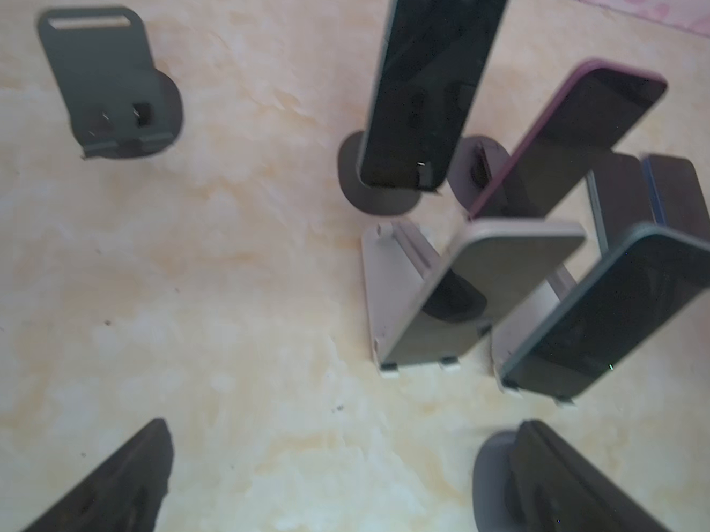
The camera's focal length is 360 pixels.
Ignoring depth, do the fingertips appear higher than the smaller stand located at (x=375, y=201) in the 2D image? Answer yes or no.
no
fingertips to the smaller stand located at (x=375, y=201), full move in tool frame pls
1.3 in to the right, 1.2 in down and 9.4 in forward
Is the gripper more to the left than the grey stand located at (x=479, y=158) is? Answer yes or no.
yes
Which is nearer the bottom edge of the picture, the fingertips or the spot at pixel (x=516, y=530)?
the spot at pixel (x=516, y=530)
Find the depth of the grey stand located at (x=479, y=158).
14.2 in
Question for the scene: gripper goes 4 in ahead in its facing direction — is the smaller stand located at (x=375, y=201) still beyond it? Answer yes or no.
yes
